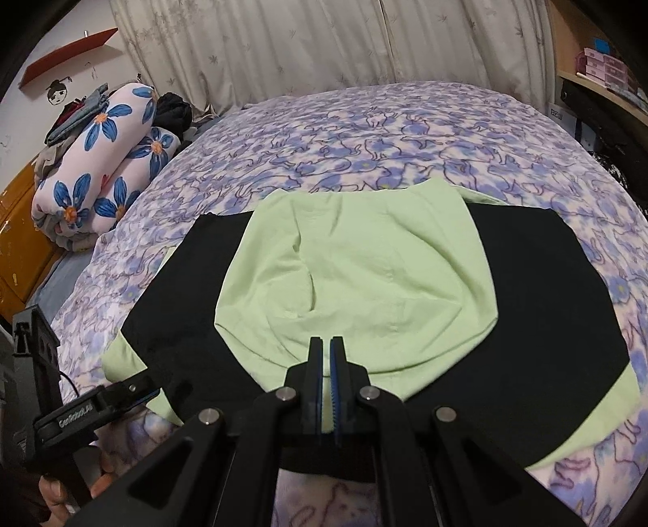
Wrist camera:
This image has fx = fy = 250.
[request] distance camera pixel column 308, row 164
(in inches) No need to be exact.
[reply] 18 inches.
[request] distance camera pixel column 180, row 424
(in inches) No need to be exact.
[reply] 6 inches.
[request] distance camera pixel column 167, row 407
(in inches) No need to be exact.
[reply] 7 inches.
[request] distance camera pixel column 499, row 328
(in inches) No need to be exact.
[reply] 6 inches.
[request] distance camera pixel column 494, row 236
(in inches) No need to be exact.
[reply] 8 inches.
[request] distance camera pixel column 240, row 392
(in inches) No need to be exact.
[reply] 7 inches.
